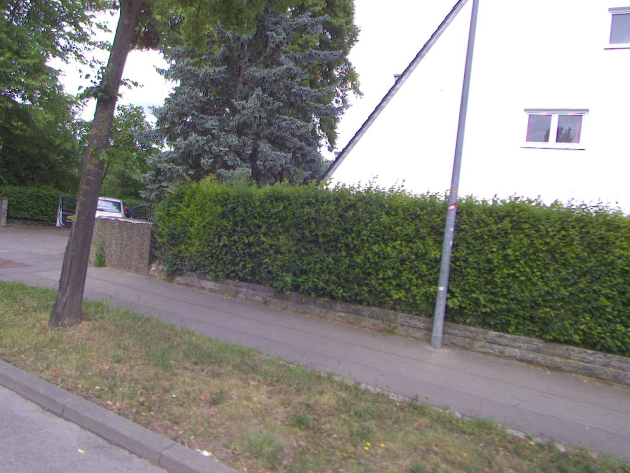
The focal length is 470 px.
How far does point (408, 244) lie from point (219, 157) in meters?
10.7

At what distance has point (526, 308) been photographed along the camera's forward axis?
256 inches

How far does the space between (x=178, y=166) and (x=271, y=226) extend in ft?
30.9

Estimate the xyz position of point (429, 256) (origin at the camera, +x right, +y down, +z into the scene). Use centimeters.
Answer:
(167, 29, 705)

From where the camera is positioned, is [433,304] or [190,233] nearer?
[433,304]

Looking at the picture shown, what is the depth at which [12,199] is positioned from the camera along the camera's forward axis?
18689 millimetres

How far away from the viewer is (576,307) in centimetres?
621

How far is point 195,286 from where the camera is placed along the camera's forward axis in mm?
9217

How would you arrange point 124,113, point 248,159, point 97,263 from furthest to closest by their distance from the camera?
point 124,113
point 248,159
point 97,263

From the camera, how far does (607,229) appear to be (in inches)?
245

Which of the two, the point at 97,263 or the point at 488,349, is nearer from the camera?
the point at 488,349

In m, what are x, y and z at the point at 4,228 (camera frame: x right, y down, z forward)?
(-12.30, -0.30, 18.01)

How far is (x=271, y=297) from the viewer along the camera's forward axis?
8.37 m

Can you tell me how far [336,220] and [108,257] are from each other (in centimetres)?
567

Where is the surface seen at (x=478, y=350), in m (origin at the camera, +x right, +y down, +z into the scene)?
(2.26, 1.53, 6.73)

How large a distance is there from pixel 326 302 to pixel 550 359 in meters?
3.27

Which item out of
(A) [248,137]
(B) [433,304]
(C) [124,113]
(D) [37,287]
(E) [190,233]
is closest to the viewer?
(B) [433,304]

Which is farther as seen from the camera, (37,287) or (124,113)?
(124,113)

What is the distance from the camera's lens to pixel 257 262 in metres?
8.55

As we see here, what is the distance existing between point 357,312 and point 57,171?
749 inches

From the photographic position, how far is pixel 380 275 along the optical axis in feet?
24.0

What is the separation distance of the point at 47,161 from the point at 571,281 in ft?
72.3

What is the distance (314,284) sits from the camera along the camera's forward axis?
7896mm
